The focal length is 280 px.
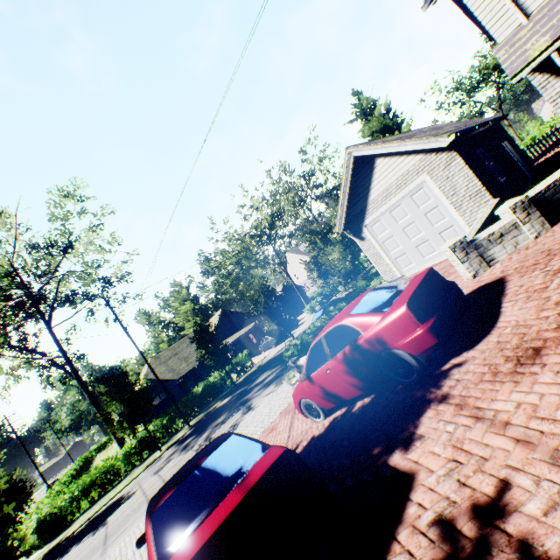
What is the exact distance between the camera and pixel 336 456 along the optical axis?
4.59 meters

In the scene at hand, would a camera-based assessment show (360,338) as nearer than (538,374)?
No

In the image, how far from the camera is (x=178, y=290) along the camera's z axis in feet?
244

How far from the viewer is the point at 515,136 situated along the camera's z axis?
47.7 meters

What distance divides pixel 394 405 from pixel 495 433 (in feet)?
6.30

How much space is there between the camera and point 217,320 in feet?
129

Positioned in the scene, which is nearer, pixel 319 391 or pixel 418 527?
pixel 418 527

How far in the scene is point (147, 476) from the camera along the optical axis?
16562 millimetres

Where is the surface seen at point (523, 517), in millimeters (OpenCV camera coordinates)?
(1737, 1694, 1996)

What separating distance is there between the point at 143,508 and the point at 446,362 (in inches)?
556

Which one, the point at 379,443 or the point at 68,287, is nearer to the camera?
the point at 379,443

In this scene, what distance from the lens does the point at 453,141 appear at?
31.3 feet

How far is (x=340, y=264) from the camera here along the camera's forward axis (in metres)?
21.3

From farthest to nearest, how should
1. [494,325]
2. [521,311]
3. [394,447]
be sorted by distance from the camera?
[494,325]
[521,311]
[394,447]

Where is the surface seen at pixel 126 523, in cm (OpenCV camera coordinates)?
(-641, 1017, 1169)

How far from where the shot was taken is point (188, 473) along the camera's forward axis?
3574 mm

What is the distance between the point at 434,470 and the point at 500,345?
1.89m

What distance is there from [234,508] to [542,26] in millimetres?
11556

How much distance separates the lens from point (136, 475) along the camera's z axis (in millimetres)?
18203

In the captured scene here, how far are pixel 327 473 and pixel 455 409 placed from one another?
7.23ft

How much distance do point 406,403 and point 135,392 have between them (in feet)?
65.3

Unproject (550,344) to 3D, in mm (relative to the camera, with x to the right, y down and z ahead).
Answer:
(2958, 703, 3059)

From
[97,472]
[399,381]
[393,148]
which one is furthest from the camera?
[97,472]
